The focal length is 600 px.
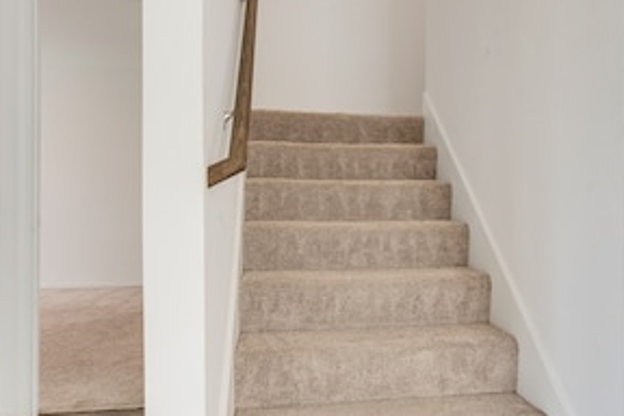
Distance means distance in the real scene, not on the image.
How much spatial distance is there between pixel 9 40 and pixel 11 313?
4.12 feet

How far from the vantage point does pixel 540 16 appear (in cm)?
175

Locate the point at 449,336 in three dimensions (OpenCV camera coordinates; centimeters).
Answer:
(47, 43, 199)

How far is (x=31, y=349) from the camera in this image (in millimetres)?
2997

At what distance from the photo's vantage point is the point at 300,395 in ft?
6.29

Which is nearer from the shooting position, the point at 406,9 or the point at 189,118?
the point at 189,118

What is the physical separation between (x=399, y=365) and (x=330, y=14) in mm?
2764

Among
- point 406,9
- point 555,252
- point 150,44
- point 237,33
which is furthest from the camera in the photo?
point 406,9

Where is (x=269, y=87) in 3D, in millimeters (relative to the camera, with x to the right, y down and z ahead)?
(-256, -802, 4000)

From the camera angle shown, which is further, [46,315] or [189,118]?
[46,315]

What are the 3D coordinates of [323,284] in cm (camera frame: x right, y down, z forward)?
(5, 27, 213)

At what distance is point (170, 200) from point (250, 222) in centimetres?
128

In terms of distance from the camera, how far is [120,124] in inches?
240

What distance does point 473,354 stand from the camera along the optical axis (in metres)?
1.92

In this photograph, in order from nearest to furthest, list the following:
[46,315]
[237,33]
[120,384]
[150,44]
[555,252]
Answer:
1. [150,44]
2. [555,252]
3. [237,33]
4. [120,384]
5. [46,315]

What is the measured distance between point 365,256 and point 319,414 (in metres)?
0.72

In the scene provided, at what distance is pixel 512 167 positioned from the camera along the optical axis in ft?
6.53

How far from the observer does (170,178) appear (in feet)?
4.12

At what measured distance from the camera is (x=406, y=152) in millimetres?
2902

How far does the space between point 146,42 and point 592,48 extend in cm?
109

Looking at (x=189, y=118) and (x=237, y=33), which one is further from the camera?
(x=237, y=33)

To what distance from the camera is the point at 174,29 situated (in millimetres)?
1245

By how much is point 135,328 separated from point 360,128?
2403 mm
